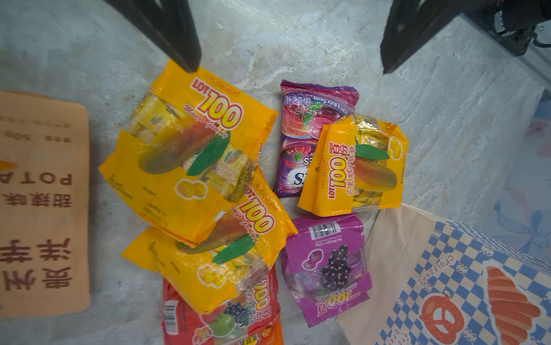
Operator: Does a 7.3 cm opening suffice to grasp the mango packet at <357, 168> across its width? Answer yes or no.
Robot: no
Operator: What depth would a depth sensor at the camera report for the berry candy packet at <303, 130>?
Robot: 28.0 cm
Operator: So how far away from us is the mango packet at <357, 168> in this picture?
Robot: 29.1 cm
